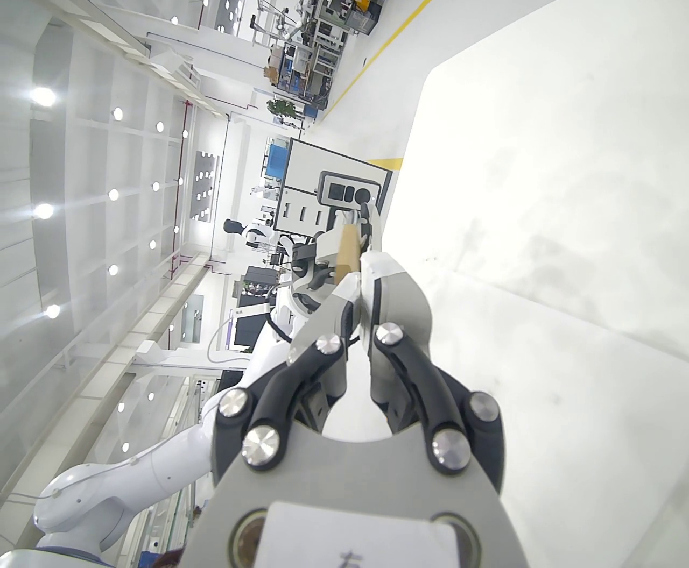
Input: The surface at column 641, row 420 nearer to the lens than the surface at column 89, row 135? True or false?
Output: true
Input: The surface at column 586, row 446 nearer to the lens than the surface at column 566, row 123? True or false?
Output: true
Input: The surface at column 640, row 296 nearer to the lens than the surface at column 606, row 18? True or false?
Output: true
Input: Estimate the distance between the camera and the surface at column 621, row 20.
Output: Its depth is about 19.9 cm.
